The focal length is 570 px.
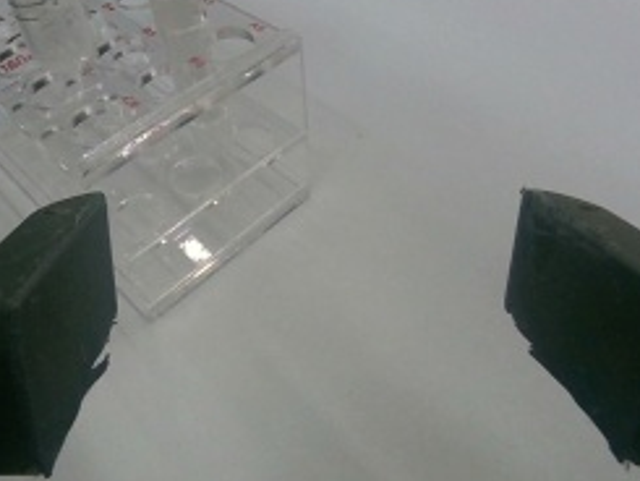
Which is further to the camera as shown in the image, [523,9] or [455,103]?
[523,9]

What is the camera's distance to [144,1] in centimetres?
18.8

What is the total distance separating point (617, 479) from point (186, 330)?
0.134m

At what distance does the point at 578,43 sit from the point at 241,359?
0.728ft

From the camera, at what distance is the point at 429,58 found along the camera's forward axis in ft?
0.910

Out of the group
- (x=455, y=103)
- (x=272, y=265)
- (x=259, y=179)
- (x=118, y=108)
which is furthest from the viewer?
(x=455, y=103)

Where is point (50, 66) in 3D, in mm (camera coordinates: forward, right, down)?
(169, -84, -54)

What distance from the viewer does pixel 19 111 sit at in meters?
0.157

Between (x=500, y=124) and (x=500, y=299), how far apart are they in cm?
8.8

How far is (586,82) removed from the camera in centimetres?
26.4

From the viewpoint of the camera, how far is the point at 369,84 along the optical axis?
0.267 meters

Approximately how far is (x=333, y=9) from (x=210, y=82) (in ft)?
0.570

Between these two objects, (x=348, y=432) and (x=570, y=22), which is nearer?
(x=348, y=432)

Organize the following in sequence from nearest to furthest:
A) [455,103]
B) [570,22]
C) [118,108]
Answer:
1. [118,108]
2. [455,103]
3. [570,22]

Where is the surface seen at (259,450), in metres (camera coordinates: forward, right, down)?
(0.167, -0.018, 0.062)

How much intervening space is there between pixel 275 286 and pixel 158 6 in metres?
0.100

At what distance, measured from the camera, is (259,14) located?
0.999 ft

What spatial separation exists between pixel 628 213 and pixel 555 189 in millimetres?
26

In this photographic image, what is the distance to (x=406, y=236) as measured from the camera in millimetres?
214

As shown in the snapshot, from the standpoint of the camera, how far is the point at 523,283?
9.9 centimetres

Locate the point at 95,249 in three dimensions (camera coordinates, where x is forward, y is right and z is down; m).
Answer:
(0.087, -0.036, 0.001)

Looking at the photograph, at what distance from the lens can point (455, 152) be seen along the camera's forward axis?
0.783 feet

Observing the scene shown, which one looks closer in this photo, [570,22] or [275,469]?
[275,469]
